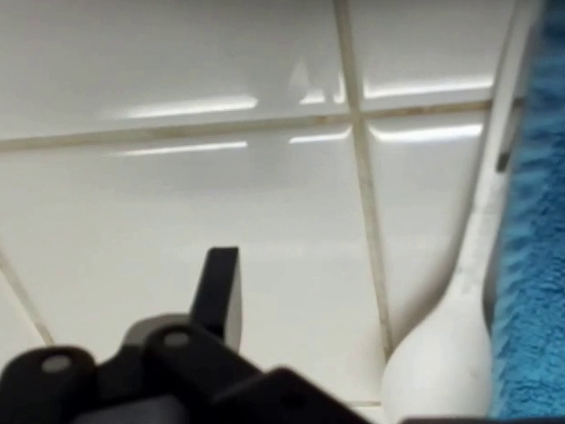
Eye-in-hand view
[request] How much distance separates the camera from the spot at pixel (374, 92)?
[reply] ~14.8 centimeters
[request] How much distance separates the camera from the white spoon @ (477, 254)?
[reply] ~17.5 centimeters
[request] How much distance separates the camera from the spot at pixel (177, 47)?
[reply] ~14.7 centimeters
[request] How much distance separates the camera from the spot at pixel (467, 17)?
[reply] ~13.3 centimeters
